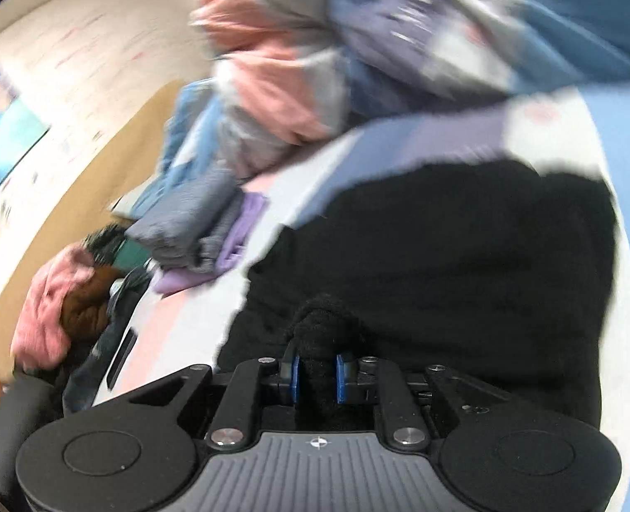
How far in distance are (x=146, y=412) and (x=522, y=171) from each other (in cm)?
28.5

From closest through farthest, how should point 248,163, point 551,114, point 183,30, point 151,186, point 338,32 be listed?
point 551,114, point 338,32, point 248,163, point 151,186, point 183,30

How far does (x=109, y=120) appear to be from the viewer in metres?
1.588

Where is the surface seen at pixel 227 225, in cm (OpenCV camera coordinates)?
(-13.9, -5.0, 47.8)

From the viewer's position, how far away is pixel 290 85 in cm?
48.7

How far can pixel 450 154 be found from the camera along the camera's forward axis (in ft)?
1.050

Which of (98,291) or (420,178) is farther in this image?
(98,291)

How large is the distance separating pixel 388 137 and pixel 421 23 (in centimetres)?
19.0

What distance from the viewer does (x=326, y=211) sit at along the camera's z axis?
0.370 m

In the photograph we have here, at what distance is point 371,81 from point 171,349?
1.773ft

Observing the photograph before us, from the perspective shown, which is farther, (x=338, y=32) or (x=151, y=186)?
(x=151, y=186)

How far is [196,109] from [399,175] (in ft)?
2.150

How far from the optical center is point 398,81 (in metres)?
0.418

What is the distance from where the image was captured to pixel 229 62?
1.654 feet

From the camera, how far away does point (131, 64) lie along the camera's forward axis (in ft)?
5.537

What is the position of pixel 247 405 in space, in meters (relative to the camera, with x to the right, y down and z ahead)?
(-0.016, 0.035, 0.065)

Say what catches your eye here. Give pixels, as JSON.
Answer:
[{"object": "bed", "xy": [626, 160]}]

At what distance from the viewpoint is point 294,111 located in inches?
20.43
